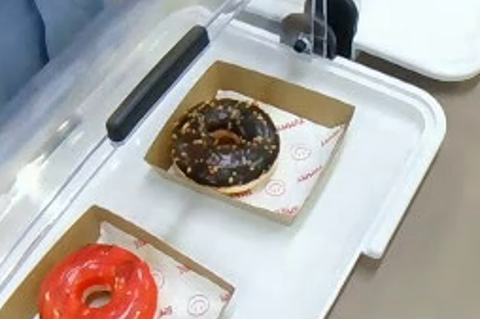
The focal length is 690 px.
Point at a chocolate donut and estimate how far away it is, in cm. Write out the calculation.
Location: (223, 142)
Edge pixels: (172, 145), (278, 145)
Span in pixels = 278 - 172 = 106 px
Actual span ≈ 9.0 cm
Depth = focal length × actual span / span in pixels = 690 × 9.0 / 106 = 58.6 cm
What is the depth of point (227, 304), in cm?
50.5
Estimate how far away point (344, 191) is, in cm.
58.2
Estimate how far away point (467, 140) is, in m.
0.630
